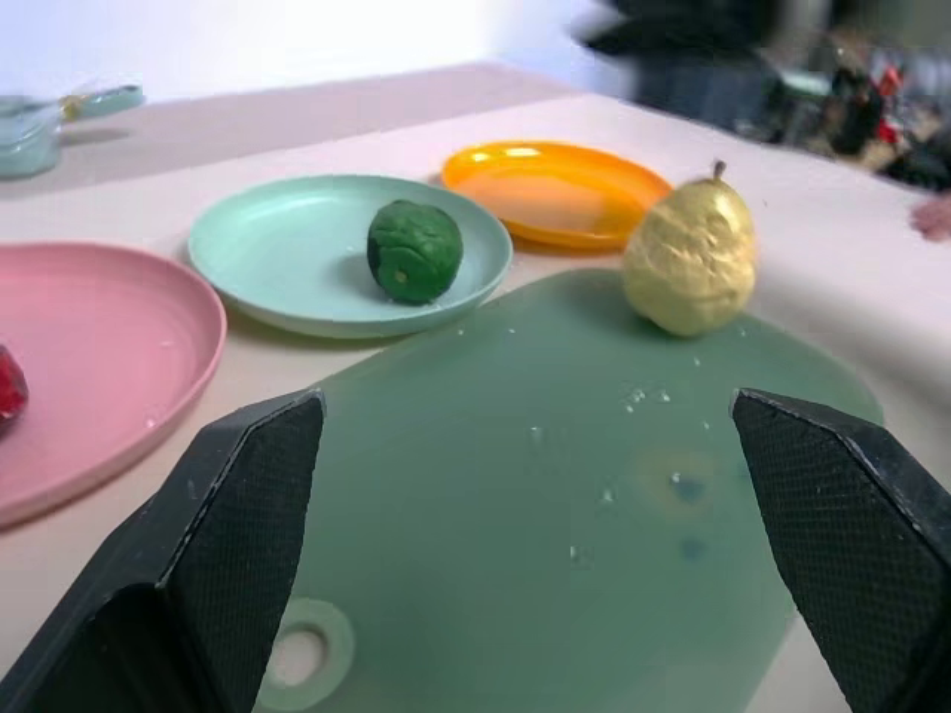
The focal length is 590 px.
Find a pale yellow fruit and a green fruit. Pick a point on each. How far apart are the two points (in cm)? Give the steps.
Pale yellow fruit: at (688, 271), depth ≈ 30.3 cm
Green fruit: at (413, 241), depth ≈ 31.7 cm
Gap across the image ≈ 14.4 cm
Depth gap = 31.7 - 30.3 = 1.4 cm
Straight-line distance = √(gap across the image² + depth gap²) = √(14.4² + 1.4²) = 14.5 cm
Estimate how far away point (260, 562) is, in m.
0.07
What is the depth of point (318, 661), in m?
0.18
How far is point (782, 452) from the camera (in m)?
0.09
